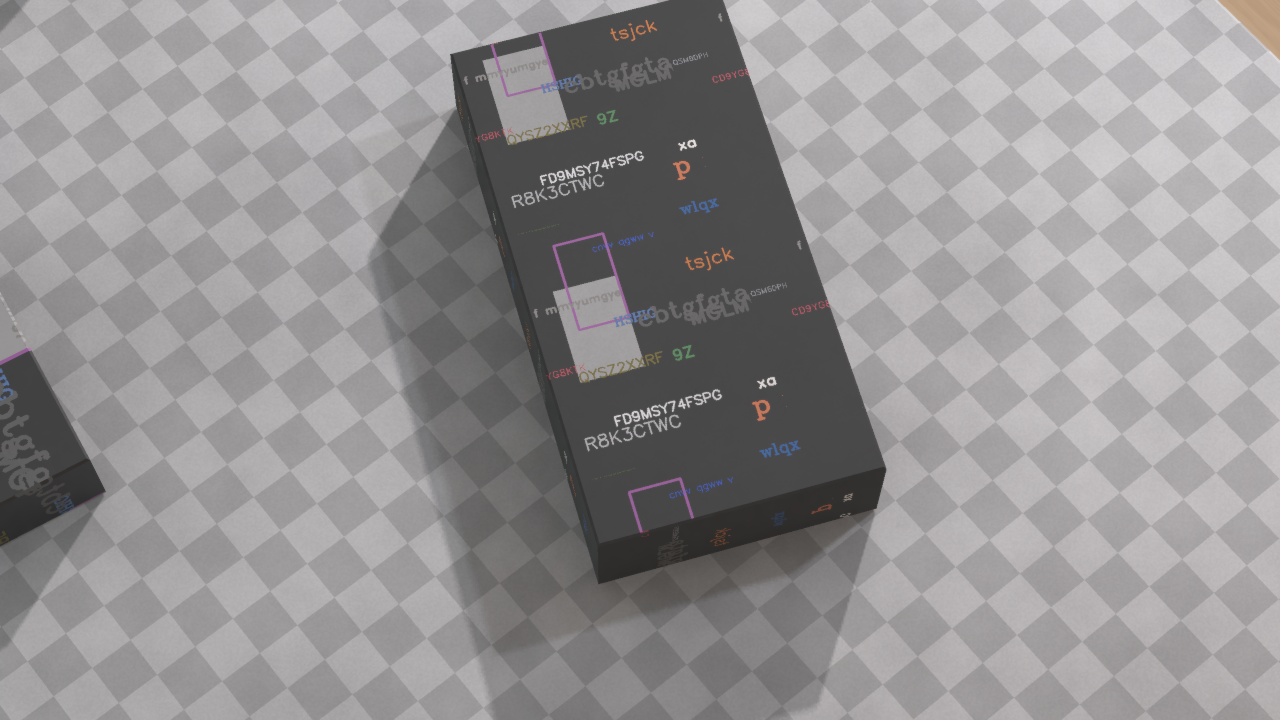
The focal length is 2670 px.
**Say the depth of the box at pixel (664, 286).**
81.8 centimeters.

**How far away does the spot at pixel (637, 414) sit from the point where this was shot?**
80.1 centimeters.

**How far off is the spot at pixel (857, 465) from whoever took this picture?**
79.5 centimeters.

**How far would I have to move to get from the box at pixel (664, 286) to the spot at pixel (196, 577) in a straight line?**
16.9 centimeters.

